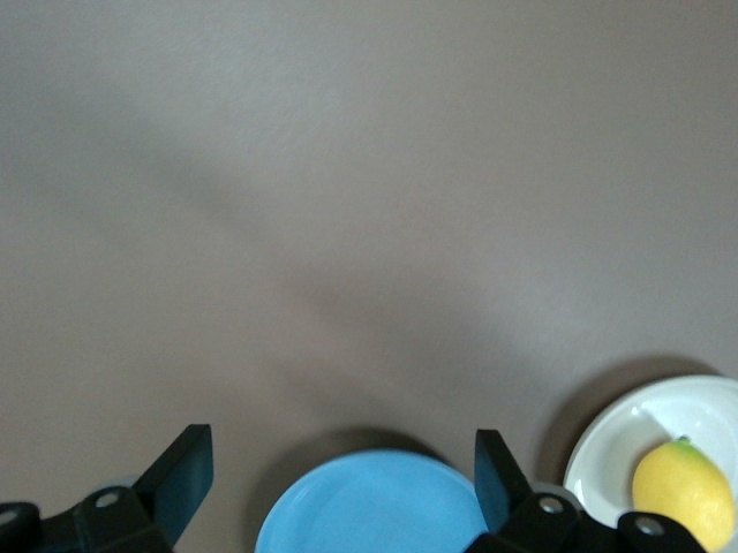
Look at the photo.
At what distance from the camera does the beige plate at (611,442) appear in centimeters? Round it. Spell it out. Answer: thirty-seven centimetres
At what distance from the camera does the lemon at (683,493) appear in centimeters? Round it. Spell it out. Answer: thirty-four centimetres
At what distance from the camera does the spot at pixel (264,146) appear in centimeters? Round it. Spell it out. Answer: thirty-two centimetres
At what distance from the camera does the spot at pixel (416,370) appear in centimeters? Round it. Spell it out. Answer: thirty-six centimetres
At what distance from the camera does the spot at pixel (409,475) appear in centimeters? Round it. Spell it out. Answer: thirty-six centimetres
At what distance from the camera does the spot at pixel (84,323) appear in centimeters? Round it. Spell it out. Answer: thirty-three centimetres
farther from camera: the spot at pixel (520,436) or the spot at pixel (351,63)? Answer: the spot at pixel (520,436)
